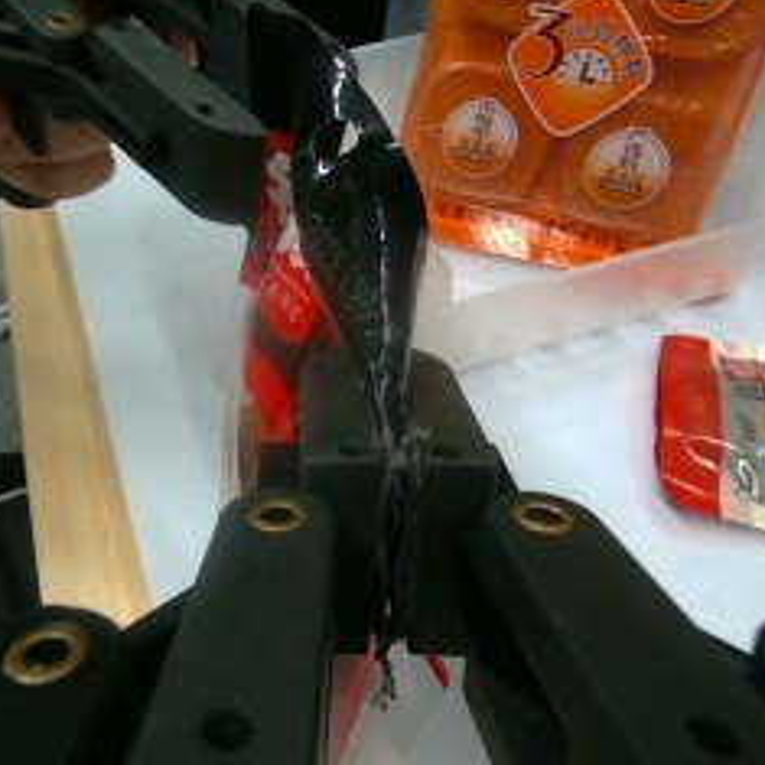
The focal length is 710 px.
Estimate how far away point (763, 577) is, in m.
0.239
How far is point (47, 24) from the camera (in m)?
0.133
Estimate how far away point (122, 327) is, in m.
0.356
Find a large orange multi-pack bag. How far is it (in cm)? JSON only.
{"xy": [584, 89], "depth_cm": 31.2}
